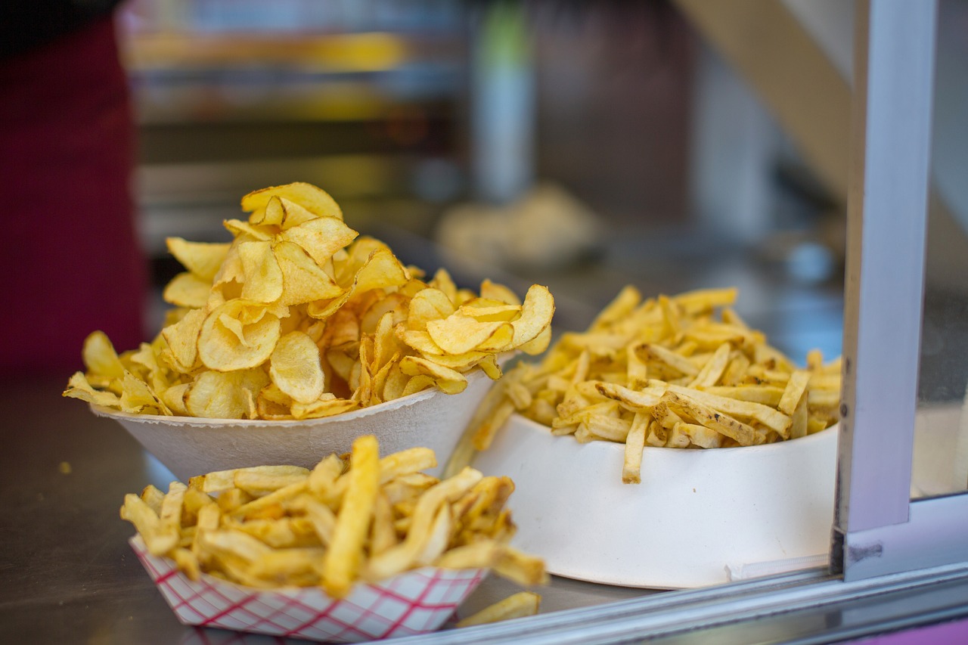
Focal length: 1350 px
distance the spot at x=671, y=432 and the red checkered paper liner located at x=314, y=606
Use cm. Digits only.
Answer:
22
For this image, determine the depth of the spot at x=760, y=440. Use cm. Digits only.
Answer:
71
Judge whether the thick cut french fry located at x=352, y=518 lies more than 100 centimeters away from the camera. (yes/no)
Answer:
no
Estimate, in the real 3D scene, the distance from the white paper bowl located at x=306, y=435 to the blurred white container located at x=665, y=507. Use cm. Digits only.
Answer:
19
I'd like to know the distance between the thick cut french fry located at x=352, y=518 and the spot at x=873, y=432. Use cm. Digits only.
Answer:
25
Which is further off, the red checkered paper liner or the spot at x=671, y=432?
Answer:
spot at x=671, y=432
